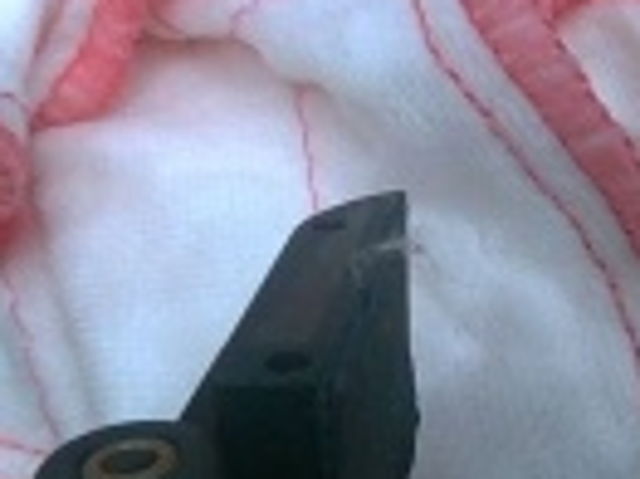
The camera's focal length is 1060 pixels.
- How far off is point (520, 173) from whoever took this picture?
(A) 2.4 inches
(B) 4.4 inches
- B
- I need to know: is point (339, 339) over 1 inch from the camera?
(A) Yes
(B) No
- A
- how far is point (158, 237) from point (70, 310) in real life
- 0.5 inches
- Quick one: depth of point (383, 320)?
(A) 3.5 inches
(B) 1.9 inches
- A
